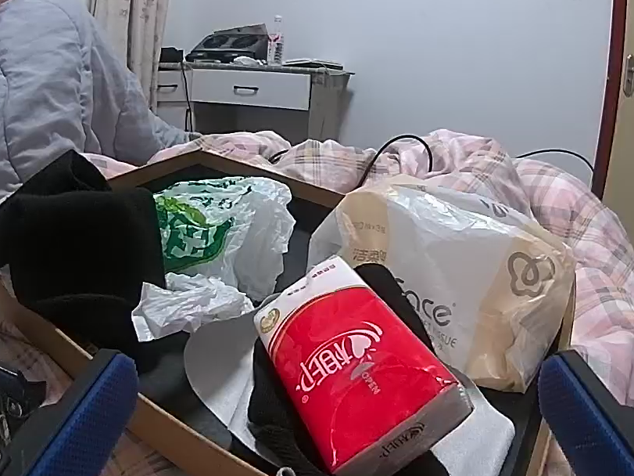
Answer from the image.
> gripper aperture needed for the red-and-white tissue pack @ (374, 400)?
48mm
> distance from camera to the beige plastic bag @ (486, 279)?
227mm
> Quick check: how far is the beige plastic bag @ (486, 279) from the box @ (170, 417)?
157mm
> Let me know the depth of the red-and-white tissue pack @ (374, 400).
149mm
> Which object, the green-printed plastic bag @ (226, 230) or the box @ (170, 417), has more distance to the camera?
The green-printed plastic bag
